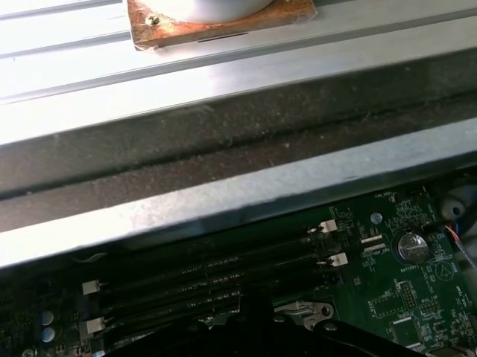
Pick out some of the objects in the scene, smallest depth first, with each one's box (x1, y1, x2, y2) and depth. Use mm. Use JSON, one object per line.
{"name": "white round object", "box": [41, 327, 56, 343], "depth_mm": 165}
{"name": "white round object", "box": [41, 311, 54, 326], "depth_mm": 168}
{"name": "green motherboard", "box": [231, 187, 476, 353], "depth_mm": 186}
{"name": "brown wooden block", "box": [126, 0, 317, 50], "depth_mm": 242}

